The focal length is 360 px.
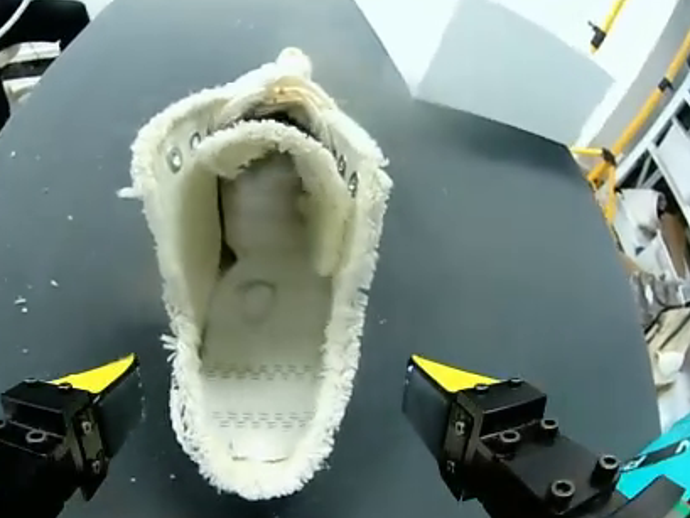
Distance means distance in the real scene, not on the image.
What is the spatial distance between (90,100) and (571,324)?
18.32 inches

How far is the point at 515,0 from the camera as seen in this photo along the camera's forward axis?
27.0cm

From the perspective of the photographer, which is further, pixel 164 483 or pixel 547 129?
pixel 547 129

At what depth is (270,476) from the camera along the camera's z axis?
11.3cm

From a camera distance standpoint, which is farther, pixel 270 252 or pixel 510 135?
pixel 510 135

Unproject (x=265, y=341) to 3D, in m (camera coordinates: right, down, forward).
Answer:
(-0.039, 0.042, 0.173)

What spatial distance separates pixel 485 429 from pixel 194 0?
1.833 ft

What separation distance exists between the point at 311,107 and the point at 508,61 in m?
0.291

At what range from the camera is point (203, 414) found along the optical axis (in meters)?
0.114

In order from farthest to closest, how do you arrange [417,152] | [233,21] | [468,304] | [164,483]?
[233,21] → [417,152] → [468,304] → [164,483]

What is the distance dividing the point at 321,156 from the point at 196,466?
150 mm

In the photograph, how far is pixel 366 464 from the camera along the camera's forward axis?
0.165 metres

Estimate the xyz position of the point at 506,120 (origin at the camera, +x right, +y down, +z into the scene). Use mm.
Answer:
(215, -170, 401)

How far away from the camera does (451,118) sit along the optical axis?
36.1 cm

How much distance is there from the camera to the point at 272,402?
0.158 meters

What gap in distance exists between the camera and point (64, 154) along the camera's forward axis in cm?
19.7

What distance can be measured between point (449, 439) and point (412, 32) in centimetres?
40.2

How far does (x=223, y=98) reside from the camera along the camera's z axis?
14.4 centimetres

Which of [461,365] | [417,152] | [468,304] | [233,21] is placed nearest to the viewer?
[461,365]

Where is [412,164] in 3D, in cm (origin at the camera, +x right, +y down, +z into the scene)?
(6.0, -8.0, 29.6)

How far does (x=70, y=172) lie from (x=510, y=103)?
46.0cm

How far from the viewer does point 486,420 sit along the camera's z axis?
0.072 metres

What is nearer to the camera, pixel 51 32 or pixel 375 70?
pixel 375 70
